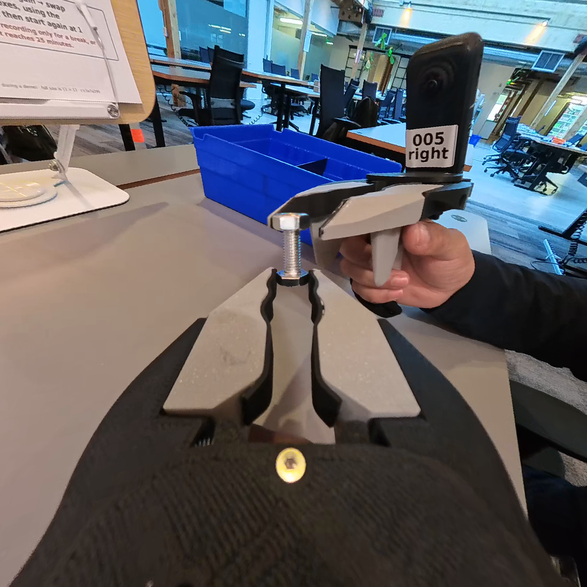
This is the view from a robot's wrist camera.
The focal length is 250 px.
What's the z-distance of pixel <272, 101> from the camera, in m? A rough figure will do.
4.50
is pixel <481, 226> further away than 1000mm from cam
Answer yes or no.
No
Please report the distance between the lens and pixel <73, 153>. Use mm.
2420
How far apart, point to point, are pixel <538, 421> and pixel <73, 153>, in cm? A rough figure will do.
362
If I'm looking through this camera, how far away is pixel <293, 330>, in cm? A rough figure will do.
25
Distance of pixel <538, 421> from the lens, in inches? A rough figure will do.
15
